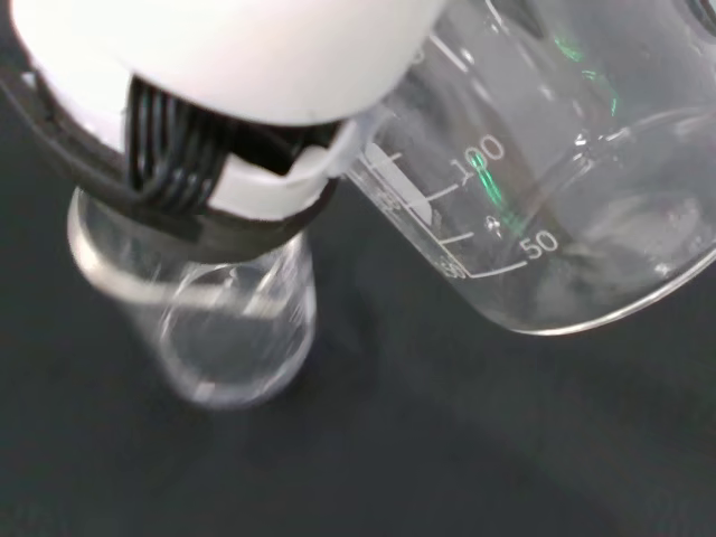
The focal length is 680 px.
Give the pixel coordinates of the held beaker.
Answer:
(559,189)

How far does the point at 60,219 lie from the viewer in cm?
31.9

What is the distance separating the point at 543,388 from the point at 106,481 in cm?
17.5

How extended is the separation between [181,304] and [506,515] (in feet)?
0.52

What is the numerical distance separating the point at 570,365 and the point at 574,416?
23 mm

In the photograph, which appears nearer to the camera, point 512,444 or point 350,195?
point 512,444

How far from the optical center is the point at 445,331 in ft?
0.97

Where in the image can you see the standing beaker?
(229, 323)

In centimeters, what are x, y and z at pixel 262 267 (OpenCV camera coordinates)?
(-4.4, -0.1, 30.7)

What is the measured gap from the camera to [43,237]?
31.4cm

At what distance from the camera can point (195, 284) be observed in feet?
0.99

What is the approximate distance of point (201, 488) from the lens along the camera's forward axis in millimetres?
260

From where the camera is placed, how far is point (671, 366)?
0.29 m

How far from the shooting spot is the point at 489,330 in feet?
0.97

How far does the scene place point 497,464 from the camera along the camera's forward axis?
26.7 cm

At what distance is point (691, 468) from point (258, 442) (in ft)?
0.55

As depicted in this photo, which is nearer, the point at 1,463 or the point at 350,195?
the point at 1,463

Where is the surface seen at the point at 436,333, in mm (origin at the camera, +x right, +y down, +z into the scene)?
(33, 28, 295)
